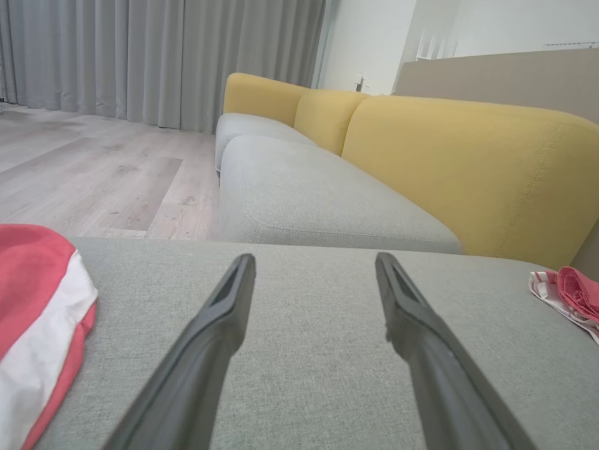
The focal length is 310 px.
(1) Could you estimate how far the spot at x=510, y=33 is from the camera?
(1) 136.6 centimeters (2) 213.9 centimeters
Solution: 1
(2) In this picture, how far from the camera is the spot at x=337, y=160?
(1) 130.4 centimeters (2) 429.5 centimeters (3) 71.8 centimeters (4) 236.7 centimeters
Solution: 1
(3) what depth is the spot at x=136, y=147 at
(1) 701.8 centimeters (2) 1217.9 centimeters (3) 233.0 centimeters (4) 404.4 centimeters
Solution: 3
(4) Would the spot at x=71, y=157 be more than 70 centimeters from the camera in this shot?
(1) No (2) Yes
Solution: 2
